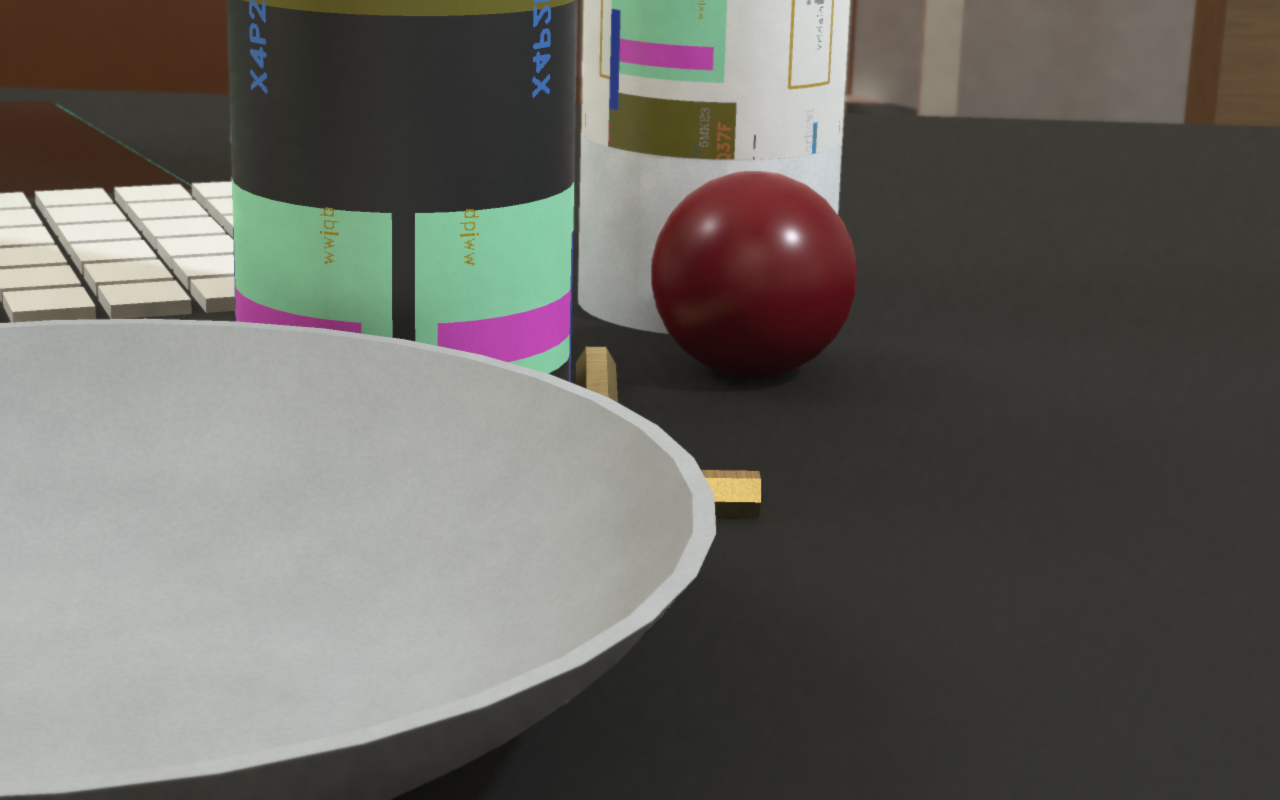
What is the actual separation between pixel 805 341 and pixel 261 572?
0.147 metres

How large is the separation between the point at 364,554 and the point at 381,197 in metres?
0.066

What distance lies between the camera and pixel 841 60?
50.5 cm

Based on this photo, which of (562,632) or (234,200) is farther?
(234,200)

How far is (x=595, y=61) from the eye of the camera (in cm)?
50.3

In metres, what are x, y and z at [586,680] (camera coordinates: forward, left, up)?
(0.264, 0.006, -0.033)

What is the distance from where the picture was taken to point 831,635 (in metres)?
0.345

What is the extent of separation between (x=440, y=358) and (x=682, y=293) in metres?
0.097

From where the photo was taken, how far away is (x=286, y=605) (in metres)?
0.340

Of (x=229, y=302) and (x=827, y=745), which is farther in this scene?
(x=229, y=302)

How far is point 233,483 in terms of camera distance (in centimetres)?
36.8

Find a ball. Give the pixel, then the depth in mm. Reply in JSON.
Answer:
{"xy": [753, 274], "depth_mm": 450}

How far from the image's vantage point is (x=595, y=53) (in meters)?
0.503

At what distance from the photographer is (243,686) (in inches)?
12.28

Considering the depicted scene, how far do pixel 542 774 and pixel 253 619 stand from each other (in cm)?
6.0

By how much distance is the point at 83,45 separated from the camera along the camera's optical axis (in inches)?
151.35

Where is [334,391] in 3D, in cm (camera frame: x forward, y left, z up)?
(37.6, 5.1, 0.1)
